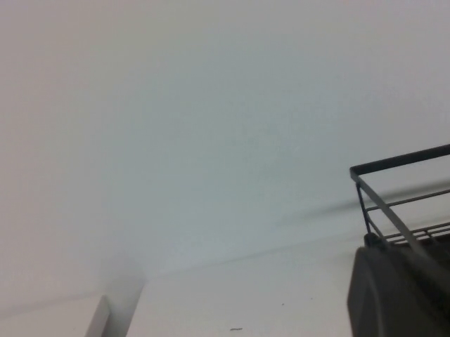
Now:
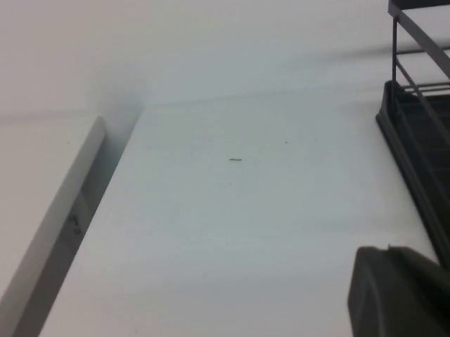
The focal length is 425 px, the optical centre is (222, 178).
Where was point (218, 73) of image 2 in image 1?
[211, 241]
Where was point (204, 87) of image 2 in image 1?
[201, 255]
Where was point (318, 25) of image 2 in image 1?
[294, 191]
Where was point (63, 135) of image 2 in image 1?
[69, 320]
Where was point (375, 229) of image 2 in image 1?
out of view
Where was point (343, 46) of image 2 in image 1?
[320, 205]
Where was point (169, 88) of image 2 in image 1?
[168, 260]
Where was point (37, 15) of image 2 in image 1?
[46, 213]
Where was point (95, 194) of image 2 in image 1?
out of view
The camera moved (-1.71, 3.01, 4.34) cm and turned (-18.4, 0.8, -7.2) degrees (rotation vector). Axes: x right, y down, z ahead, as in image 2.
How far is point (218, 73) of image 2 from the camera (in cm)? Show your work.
Match in image 1: (211, 241)
Lens distortion: small
With the camera's turn undone = (211, 241) rotated by (18.4, -0.8, 7.2) degrees = (206, 101)
Shift in y = 101 - 73 = 28 px
Pixels from centre = 101 - 178 = -77 px
Depth = (focal length · move down - pixels from centre · move ahead) / shift = (425 · 3.01 - (-77) · 4.34) / 28 = (1279.25 - (-334.18)) / 28 = 1613.43 / 28 = 57.6 cm
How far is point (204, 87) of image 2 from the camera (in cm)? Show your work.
Match in image 1: (201, 255)
Lens distortion: small
With the camera's turn undone = (201, 255) rotated by (18.4, -0.8, 7.2) degrees = (194, 114)
Shift in y = 114 - 87 = 27 px
Pixels from centre = 114 - 178 = -64 px
Depth = (focal length · move down - pixels from centre · move ahead) / shift = (425 · 3.01 - (-64) · 4.34) / 27 = (1279.25 - (-277.76)) / 27 = 1557.01 / 27 = 57.7 cm
